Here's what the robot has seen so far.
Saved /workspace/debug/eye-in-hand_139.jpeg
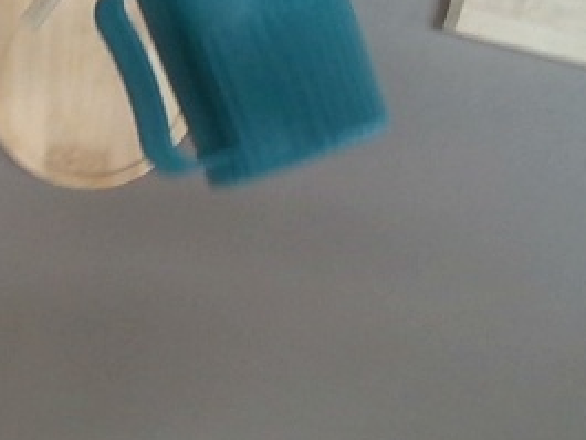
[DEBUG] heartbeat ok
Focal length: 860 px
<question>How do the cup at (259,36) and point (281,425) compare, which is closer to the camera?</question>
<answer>The cup at (259,36).</answer>
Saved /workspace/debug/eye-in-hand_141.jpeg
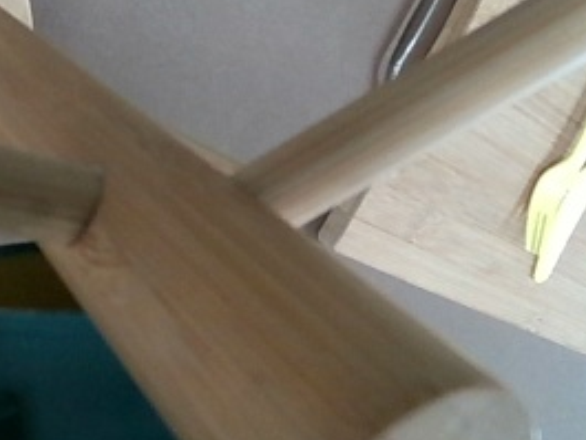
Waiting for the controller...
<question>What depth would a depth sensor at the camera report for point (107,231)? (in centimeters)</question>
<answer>9.3 centimetres.</answer>
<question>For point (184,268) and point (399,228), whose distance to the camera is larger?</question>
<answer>Point (399,228).</answer>
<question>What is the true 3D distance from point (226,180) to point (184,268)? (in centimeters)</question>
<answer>1.9 centimetres.</answer>
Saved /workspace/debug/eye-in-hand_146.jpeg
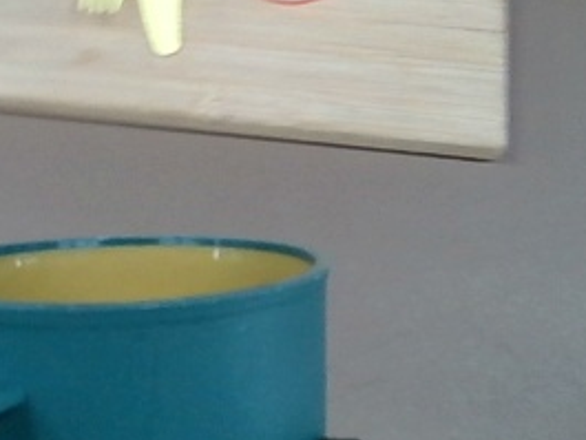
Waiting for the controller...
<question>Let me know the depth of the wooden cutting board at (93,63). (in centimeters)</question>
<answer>42.2 centimetres.</answer>
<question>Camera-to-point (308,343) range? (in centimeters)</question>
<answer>14.0 centimetres.</answer>
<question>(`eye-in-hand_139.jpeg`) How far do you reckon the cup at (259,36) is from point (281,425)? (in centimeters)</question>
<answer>43.4 centimetres.</answer>
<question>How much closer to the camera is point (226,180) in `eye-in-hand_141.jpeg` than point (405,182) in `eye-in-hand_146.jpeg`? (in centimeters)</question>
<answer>33.2 centimetres.</answer>
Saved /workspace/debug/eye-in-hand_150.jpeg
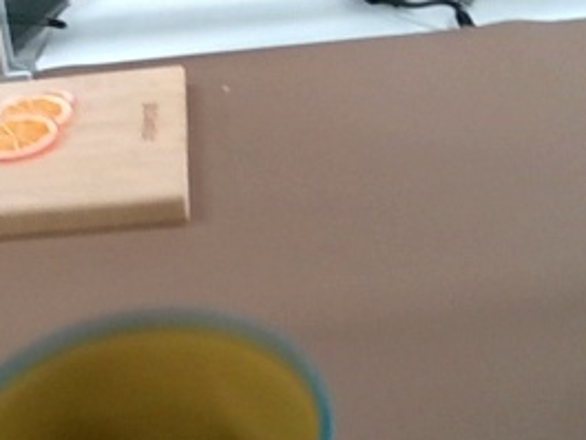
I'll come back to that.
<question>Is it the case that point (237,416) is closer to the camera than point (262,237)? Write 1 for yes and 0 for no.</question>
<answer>1</answer>
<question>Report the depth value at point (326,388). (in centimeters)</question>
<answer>34.3 centimetres.</answer>
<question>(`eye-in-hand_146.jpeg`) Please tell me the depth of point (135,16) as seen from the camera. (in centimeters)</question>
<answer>43.1 centimetres.</answer>
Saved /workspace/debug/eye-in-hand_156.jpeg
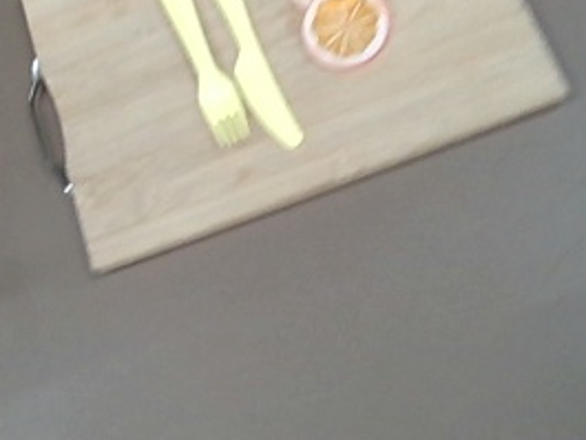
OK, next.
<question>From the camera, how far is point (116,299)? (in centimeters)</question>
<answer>59.0 centimetres.</answer>
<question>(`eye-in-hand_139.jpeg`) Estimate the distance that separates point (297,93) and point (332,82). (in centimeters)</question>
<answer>1.4 centimetres.</answer>
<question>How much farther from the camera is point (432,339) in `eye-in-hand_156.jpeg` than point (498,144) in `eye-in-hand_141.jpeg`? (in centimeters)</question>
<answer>7.3 centimetres.</answer>
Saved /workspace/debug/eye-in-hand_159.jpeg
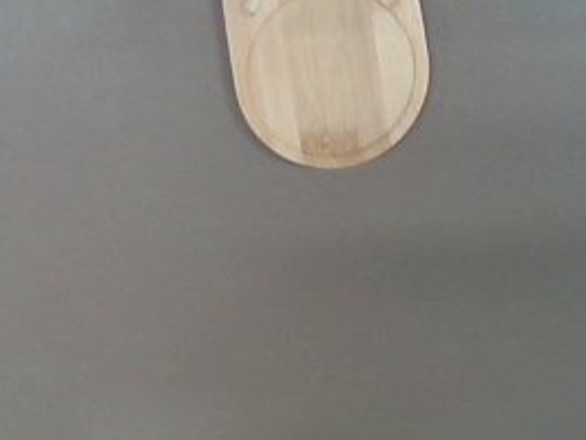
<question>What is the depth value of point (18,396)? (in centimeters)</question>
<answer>65.7 centimetres.</answer>
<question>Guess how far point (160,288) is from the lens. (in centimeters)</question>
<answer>64.9 centimetres.</answer>
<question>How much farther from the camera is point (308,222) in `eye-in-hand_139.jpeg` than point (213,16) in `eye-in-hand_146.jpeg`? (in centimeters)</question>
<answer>19.0 centimetres.</answer>
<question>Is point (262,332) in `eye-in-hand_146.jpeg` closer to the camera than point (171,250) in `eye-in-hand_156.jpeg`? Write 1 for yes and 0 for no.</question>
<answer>1</answer>
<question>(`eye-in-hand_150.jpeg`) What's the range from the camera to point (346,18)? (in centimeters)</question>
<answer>89.6 centimetres.</answer>
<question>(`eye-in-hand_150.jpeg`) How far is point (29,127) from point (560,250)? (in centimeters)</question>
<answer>33.0 centimetres.</answer>
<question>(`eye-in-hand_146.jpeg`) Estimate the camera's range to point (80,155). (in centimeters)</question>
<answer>42.2 centimetres.</answer>
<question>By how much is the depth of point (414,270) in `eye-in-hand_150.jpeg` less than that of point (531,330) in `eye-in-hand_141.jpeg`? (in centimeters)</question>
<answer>15.2 centimetres.</answer>
